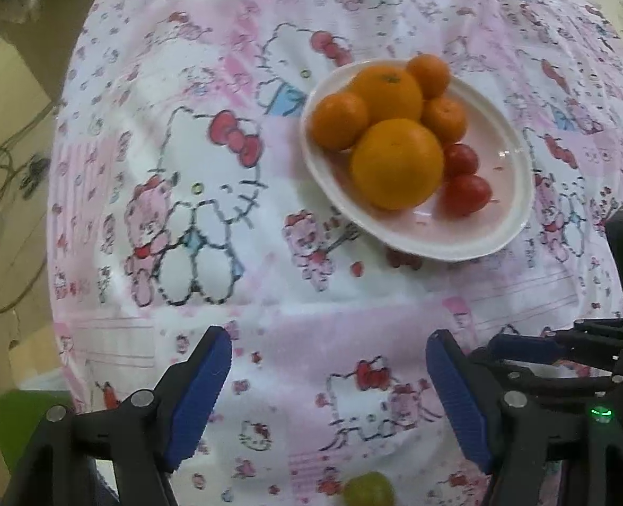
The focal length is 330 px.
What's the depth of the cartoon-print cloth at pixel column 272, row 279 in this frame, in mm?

196

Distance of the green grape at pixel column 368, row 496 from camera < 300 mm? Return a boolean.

True

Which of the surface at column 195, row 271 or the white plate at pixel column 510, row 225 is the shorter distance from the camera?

surface at column 195, row 271

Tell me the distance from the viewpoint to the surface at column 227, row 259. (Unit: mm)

190

